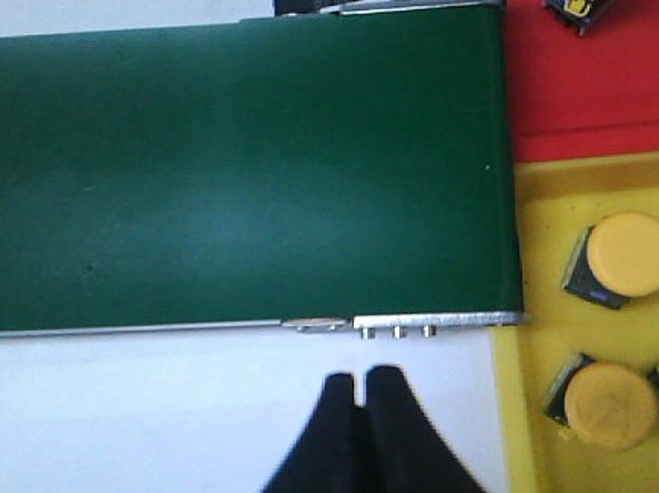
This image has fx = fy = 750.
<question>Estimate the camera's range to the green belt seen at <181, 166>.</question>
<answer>About 35.8 cm.</answer>
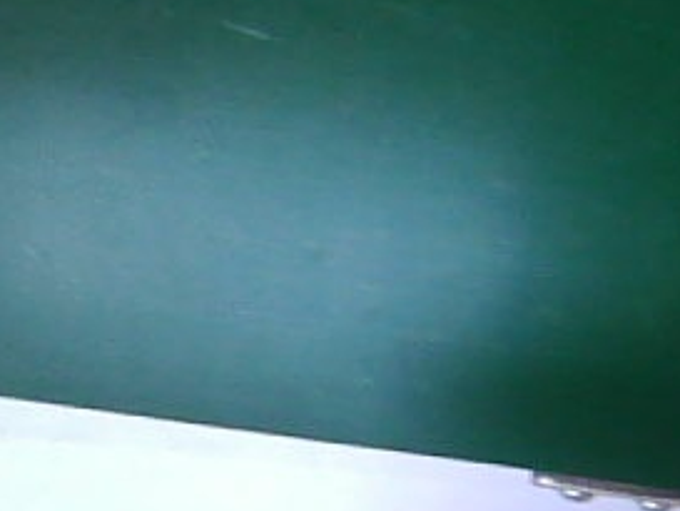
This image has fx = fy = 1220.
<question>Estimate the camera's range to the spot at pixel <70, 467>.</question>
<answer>About 32.7 cm.</answer>
